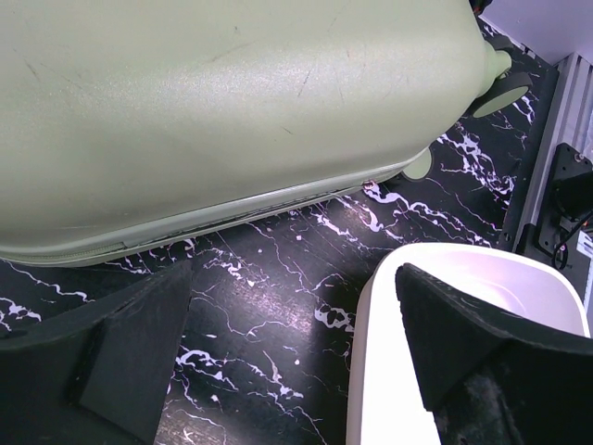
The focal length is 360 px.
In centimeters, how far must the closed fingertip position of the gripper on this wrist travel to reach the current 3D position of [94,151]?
11.5

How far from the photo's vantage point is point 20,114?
156mm

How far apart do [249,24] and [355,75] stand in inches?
2.64

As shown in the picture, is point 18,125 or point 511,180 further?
point 511,180

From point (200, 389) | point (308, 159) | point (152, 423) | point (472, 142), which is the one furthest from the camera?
point (472, 142)

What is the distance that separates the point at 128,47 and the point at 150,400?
0.153 meters

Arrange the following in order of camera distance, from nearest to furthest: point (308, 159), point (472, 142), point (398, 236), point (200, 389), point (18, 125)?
point (18, 125), point (308, 159), point (200, 389), point (398, 236), point (472, 142)

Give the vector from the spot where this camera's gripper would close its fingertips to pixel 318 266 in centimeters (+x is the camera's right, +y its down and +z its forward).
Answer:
(2.5, 2.8, 27.0)

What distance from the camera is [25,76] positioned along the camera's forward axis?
15.4 centimetres

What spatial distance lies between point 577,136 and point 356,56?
59.9cm

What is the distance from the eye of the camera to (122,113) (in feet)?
0.561

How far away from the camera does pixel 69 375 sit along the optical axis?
0.231 feet

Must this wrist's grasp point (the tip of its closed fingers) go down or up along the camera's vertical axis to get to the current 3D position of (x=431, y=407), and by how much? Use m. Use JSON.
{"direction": "down", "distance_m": 0.038}

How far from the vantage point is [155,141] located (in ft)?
0.603

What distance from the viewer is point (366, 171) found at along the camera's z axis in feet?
0.965

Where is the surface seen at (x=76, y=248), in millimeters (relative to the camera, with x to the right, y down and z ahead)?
(-143, 15, 231)

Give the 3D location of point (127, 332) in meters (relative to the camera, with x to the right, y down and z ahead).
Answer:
(-0.045, 0.028, 0.094)

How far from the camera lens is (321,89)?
0.685 feet

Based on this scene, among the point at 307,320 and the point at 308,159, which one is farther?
the point at 307,320

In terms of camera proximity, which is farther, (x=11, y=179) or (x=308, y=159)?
(x=308, y=159)

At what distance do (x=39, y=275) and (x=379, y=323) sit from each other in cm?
32.2

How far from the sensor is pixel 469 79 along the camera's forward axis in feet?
0.833

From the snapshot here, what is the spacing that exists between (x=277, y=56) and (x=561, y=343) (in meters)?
0.180

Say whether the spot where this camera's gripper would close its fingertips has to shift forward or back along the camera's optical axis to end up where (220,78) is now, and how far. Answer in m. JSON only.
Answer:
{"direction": "forward", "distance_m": 0.035}

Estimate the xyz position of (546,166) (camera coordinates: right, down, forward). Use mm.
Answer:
(391, -94, 562)

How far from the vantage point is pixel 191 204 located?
0.231 meters
